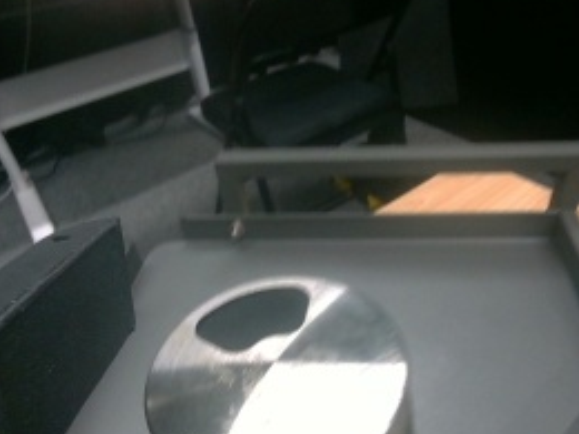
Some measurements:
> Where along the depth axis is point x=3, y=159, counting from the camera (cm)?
Around 237.1 centimetres.
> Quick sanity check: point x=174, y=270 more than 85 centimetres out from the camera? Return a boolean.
false
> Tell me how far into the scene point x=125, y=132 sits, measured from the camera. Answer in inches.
The depth is 109.7 inches.
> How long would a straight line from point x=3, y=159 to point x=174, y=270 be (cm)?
236.6 centimetres or so.
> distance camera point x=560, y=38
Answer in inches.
I'd estimate 34.0 inches.
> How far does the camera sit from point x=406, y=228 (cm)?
Looks like 39.0 centimetres.
